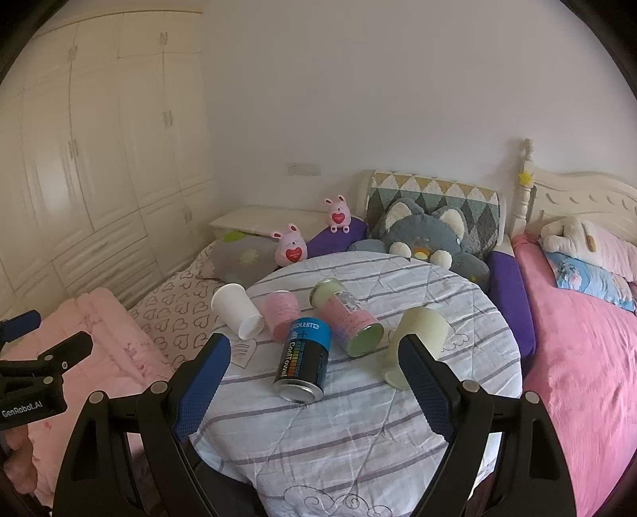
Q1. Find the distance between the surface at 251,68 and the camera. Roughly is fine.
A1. 1.25 meters

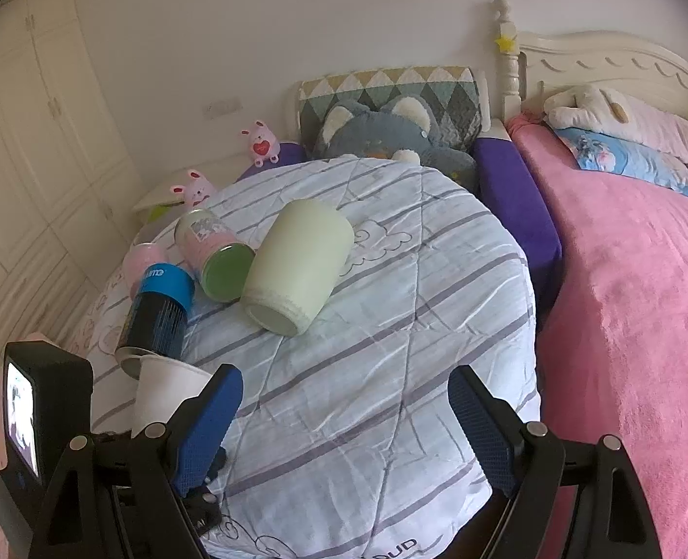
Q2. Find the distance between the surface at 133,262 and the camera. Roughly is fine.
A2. 0.31 meters

